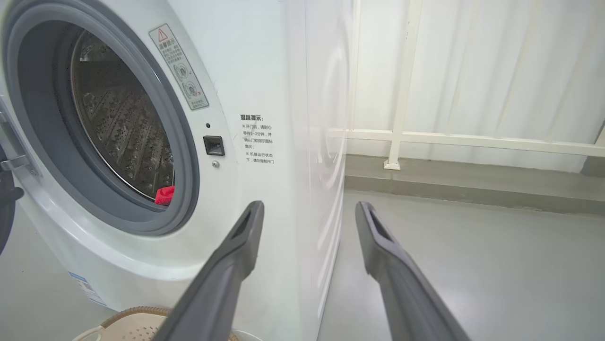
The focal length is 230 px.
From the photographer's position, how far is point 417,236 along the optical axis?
31.05 inches

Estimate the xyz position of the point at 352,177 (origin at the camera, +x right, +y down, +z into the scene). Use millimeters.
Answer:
(229, -46, 1047)

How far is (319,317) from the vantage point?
0.48 m

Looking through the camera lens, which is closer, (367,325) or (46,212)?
(46,212)

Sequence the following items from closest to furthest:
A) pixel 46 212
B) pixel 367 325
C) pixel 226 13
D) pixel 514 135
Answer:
1. pixel 226 13
2. pixel 46 212
3. pixel 367 325
4. pixel 514 135

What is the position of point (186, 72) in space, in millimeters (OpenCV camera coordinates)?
(-110, -111, 220)

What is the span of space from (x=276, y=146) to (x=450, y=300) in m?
0.61

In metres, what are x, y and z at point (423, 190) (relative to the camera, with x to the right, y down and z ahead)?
(0.522, 0.011, 0.984)

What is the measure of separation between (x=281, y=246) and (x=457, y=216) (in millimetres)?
870

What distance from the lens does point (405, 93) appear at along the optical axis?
95.4 centimetres

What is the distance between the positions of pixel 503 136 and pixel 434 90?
1.171ft

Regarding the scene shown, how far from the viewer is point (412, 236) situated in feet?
2.59

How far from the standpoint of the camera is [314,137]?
27.0 centimetres

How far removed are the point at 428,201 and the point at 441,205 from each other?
1.92 inches

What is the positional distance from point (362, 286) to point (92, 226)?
24.24 inches

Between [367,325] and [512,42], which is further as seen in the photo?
[512,42]

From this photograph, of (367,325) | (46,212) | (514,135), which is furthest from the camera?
(514,135)

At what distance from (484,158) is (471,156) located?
5.8 cm

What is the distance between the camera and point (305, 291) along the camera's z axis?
1.067 ft

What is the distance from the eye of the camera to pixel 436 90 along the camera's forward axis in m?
0.99

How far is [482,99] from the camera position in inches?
37.07

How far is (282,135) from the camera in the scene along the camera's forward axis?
0.20m

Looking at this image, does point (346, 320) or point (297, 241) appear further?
point (346, 320)
